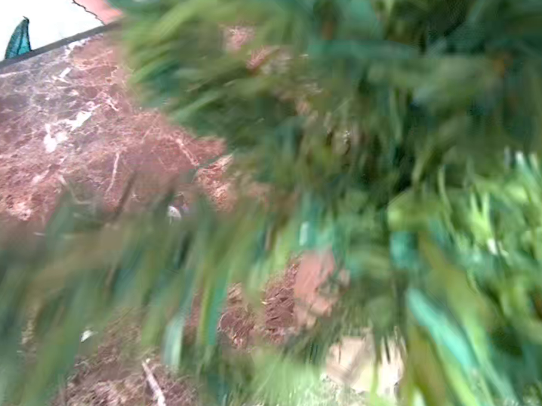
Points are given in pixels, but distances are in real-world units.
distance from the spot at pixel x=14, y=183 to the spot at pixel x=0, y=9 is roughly 6.7 in
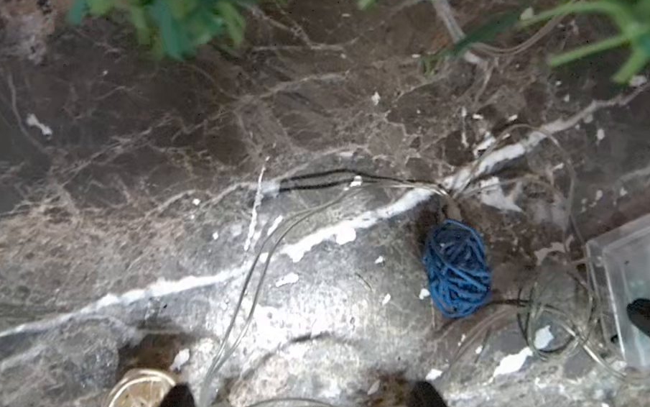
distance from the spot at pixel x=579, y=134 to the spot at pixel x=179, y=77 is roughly 6.6 in
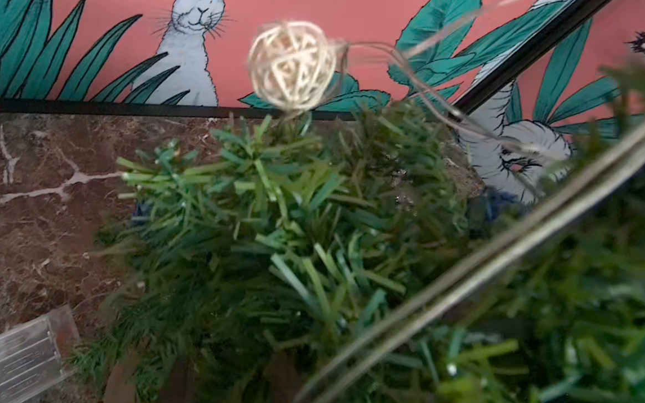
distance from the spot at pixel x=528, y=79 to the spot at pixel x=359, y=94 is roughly 13.8 in
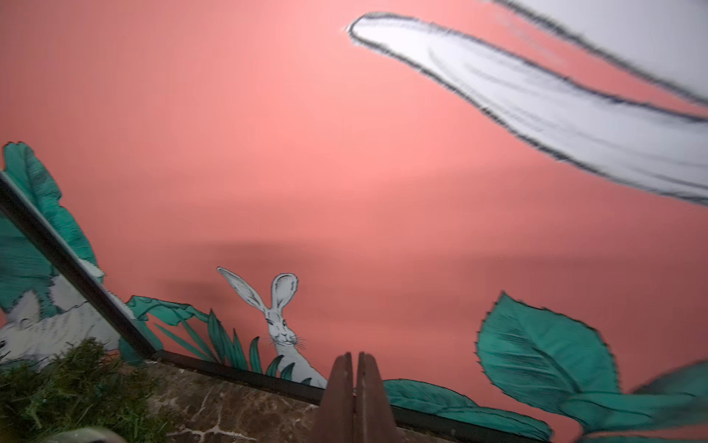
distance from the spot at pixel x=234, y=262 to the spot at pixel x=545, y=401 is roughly 20.7 in
